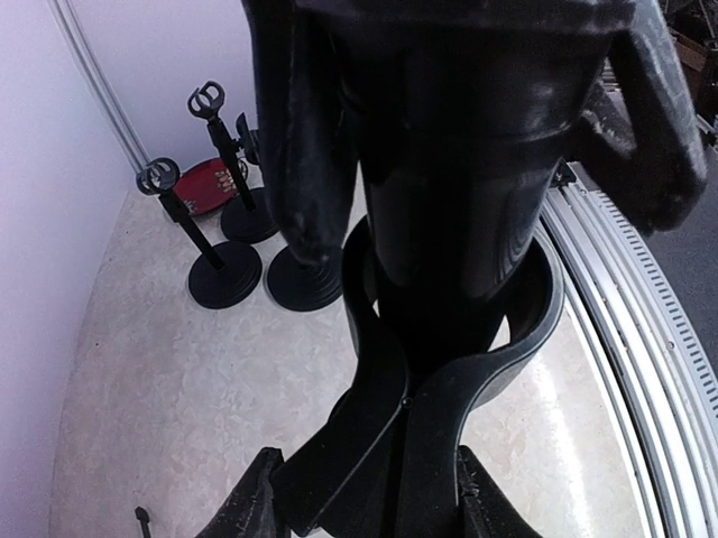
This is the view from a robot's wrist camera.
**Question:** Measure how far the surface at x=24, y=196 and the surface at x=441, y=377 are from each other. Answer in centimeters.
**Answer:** About 62.8 cm apart.

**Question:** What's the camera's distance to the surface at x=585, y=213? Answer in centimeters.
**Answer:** Estimated at 52.5 cm.

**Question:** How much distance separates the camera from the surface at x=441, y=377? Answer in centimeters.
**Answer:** The depth is 8.6 cm.

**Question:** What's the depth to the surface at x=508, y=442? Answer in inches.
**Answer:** Looks like 14.1 in.

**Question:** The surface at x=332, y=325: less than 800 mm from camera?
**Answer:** Yes

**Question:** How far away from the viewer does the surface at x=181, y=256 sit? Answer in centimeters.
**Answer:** Around 59.0 cm.

